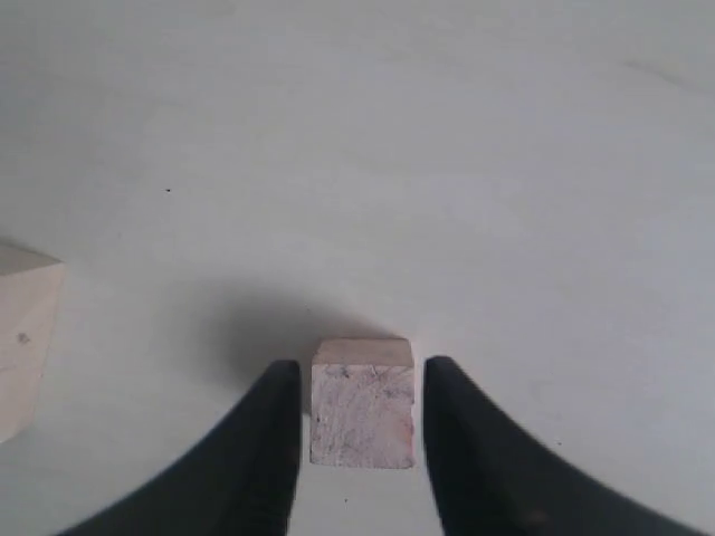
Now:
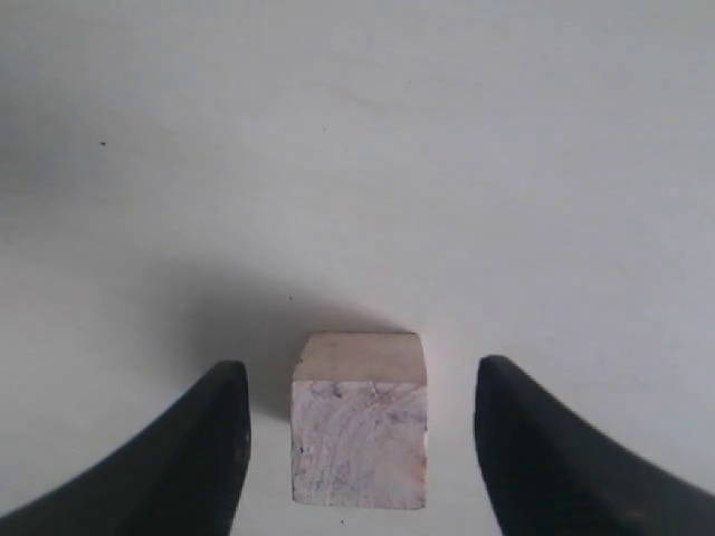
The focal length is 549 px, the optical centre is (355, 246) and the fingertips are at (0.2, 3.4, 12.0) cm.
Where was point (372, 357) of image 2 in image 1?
[372, 351]
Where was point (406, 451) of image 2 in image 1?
[397, 420]
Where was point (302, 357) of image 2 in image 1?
[318, 351]
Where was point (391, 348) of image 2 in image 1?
[386, 347]
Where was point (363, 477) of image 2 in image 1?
[365, 442]
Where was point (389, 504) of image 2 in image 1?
[385, 464]
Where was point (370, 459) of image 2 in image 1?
[370, 427]
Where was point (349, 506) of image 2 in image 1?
[353, 466]
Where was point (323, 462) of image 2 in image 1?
[334, 430]
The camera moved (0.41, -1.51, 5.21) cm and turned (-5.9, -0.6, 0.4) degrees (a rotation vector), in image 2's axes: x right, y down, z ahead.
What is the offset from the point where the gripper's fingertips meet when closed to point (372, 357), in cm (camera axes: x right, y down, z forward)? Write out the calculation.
In image 1: (372, 351)
Lens distortion: small
Without the rotation = (372, 351) rotated by (5.9, 0.6, -0.4) degrees = (378, 293)
Disparity in y = 293 - 357 = -64 px
Pixels from centre = 293 - 246 = 47 px
Depth = (focal length * move down - pixels from centre * move ahead) / disparity = (549 * (-1.51) - 47 * 5.21) / (-64) = (-828.99 - 244.87) / (-64) = -1073.86 / (-64) = 16.8 cm
Right of the camera = (x - centre x) * depth / focal length = (372 - 355) * 16.8 / 549 = 0.5 cm
Down from the camera = (y - centre y) * depth / focal length = (357 - 246) * 16.8 / 549 = 3.4 cm
From the fingertips = (right, down, depth) - fingertips = (0.5, 3.4, 16.8) - (0.2, 3.4, 12.0) = (0.3, 0.0, 4.8) cm
Between the fingers? no
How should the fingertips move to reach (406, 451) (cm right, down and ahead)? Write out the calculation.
In image 1: (397, 420)
Lens distortion: small
Without the rotation = (397, 420) rotated by (5.9, 0.6, -0.4) degrees = (403, 359)
Disparity in y = 359 - 451 = -92 px
Pixels from centre = 359 - 246 = 113 px
Depth = (focal length * move down - pixels from centre * move ahead) / disparity = (549 * (-1.51) - 113 * 5.21) / (-92) = (-828.99 - 588.73) / (-92) = -1417.72 / (-92) = 15.4 cm
Right of the camera = (x - centre x) * depth / focal length = (406 - 355) * 15.4 / 549 = 1.4 cm
Down from the camera = (y - centre y) * depth / focal length = (451 - 246) * 15.4 / 549 = 5.8 cm
From the fingertips = (right, down, depth) - fingertips = (1.4, 5.8, 15.4) - (0.2, 3.4, 12.0) = (1.2, 2.4, 3.4) cm
Between the fingers? no
